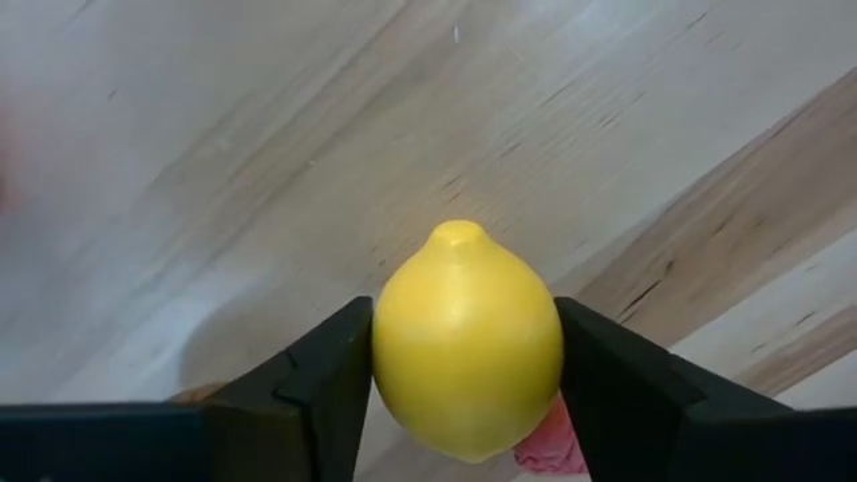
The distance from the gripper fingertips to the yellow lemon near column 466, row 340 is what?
2.6 centimetres

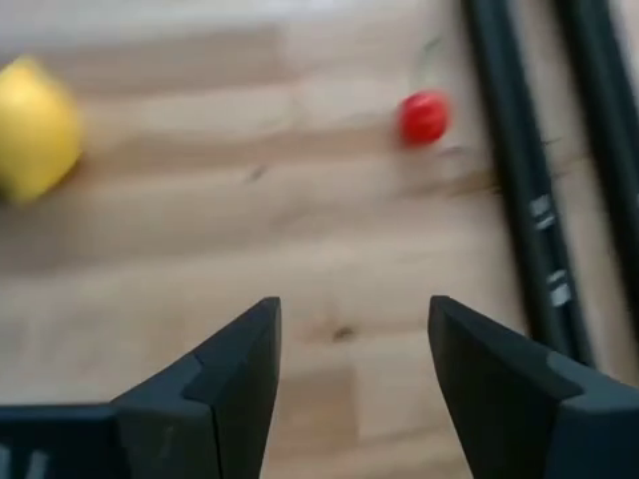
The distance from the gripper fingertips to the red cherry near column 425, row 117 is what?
13.7 centimetres

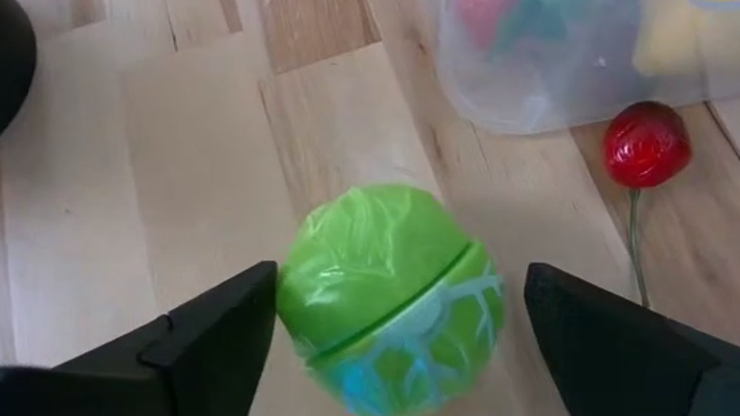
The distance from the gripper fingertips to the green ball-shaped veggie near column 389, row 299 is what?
2.7 centimetres

